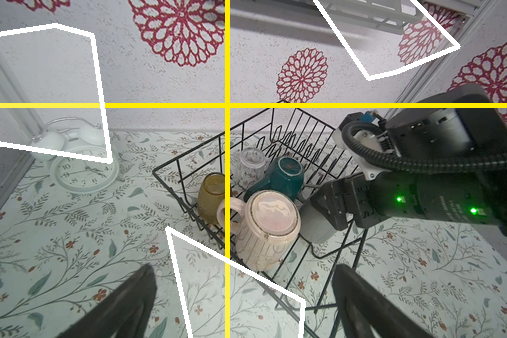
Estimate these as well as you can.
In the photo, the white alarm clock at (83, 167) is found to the left of the gripper.
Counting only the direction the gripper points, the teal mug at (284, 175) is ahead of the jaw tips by 0.232 meters.
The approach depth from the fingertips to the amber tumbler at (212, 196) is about 0.209 meters.
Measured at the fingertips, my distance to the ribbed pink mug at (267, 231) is 0.163 meters.
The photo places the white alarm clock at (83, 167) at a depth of 0.342 meters.
